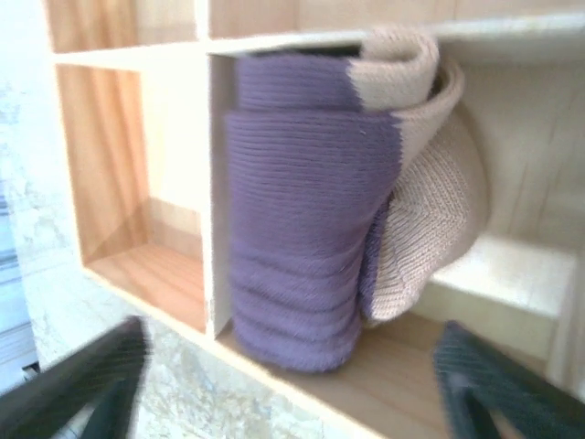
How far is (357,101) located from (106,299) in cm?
30.1

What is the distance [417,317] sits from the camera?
0.140 metres

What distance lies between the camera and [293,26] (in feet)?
0.464

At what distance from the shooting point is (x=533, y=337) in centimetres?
11.8

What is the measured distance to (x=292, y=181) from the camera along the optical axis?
0.313ft

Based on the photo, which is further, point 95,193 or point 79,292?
point 79,292

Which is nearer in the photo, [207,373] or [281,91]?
[281,91]

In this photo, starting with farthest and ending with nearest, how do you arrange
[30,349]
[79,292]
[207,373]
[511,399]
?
[30,349] → [79,292] → [207,373] → [511,399]

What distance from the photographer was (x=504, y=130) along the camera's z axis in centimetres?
10.9

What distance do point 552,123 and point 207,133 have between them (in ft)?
0.342

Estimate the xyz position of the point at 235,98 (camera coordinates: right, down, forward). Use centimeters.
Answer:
(-1.9, -4.1, 12.3)

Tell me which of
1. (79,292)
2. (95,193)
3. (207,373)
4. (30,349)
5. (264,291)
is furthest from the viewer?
(30,349)

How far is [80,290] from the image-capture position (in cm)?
33.8

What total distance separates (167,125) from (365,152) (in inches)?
5.92

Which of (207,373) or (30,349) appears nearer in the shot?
(207,373)

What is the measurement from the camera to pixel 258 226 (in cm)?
10.8

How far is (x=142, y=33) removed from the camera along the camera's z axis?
0.199 m

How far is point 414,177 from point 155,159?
16.3cm

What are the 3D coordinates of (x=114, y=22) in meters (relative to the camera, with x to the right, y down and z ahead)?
(-0.094, -0.104, 0.190)

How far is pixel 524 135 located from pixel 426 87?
50 mm

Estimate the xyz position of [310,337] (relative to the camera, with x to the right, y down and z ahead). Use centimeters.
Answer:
(0.6, 3.8, 11.3)

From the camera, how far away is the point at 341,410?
0.114m
